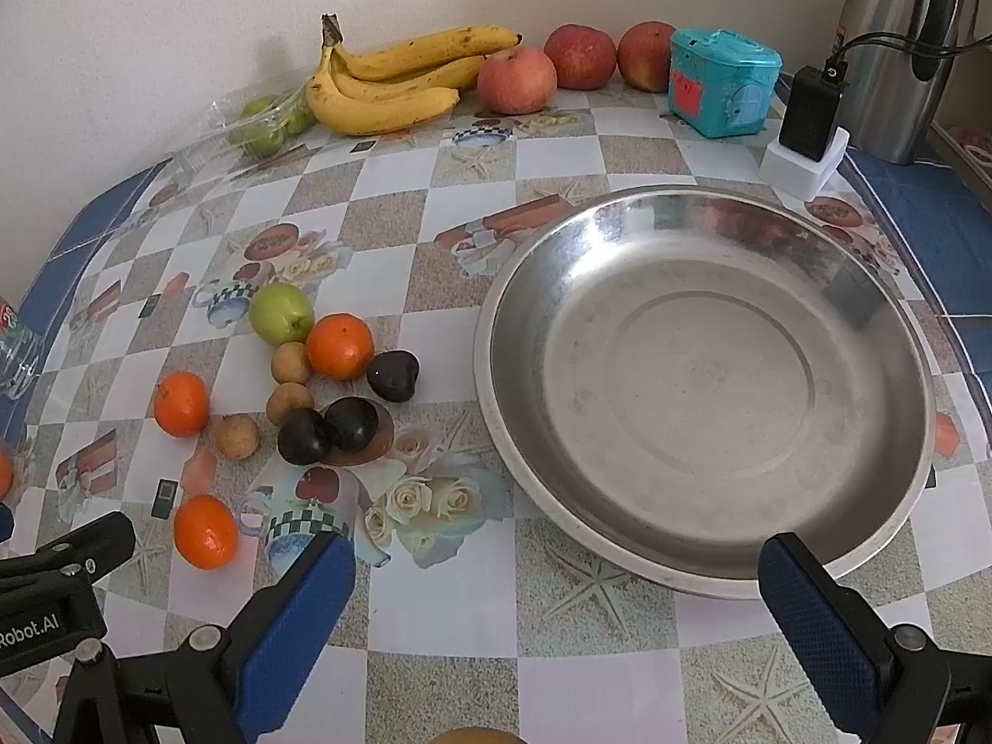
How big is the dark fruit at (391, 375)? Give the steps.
Physical size ≈ 2.5 cm
Opposite edges: (385, 400), (398, 351)
Size in the image = √((398 − 385)² + (400 − 351)²) = 51 px
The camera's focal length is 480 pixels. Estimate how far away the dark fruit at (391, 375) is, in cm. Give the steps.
Depth = focal length × physical size / size in the image = 480 × 2.5 / 51 = 23.5 cm
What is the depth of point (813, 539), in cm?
18.3
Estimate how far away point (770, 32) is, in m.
0.398
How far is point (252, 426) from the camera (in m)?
0.218
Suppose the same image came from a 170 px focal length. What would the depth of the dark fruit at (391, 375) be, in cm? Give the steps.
Depth = focal length × physical size / size in the image = 170 × 2.5 / 51 = 8.3 cm
